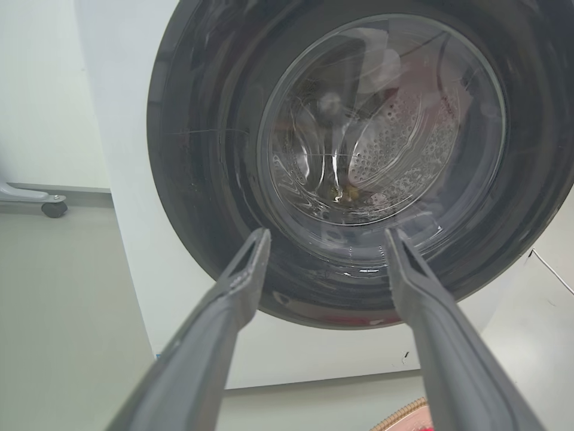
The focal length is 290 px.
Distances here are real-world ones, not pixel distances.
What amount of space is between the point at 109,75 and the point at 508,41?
38.1 cm

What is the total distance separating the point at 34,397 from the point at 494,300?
0.82m

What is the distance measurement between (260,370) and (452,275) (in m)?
0.40

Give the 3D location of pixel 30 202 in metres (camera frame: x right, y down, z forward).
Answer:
(-0.740, -0.036, 0.916)

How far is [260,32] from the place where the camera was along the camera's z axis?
0.857ft

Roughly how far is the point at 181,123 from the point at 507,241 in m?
0.43

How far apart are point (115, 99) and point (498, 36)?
0.37 metres

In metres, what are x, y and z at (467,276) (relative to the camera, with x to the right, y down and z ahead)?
(0.264, 0.089, 0.395)

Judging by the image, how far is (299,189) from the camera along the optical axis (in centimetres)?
38.8

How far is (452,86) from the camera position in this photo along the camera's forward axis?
12.68 inches

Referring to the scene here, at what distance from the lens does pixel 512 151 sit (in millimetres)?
326

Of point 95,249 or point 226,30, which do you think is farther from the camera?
point 95,249

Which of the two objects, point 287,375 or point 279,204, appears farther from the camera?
point 287,375

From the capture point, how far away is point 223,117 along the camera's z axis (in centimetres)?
29.5

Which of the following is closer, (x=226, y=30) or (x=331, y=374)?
(x=226, y=30)

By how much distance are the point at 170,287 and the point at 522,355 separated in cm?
87.6

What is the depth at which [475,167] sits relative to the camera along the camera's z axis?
1.180 feet

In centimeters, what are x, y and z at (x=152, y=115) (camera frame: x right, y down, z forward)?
(-11.8, -8.9, 27.7)

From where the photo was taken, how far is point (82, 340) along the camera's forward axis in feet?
1.96

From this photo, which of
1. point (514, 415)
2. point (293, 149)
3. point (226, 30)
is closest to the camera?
point (514, 415)

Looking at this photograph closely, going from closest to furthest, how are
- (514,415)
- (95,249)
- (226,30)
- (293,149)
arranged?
(514,415)
(226,30)
(293,149)
(95,249)

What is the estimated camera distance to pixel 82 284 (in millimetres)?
711

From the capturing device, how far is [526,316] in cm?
80.3
